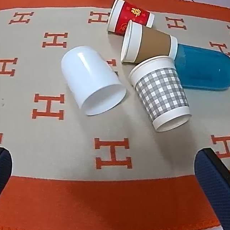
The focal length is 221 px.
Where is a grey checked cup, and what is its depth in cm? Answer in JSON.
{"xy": [161, 94], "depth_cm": 26.8}
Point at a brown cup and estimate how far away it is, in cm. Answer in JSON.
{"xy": [148, 47], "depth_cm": 33.1}
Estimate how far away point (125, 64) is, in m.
0.372
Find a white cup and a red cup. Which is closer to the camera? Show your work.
White cup: at (93, 80), depth ~ 27.6 cm
Red cup: at (130, 17), depth ~ 37.4 cm
Comparison: 27.6 < 37.4
Closer: white cup
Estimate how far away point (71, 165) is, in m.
0.261
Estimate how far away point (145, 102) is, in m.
0.284
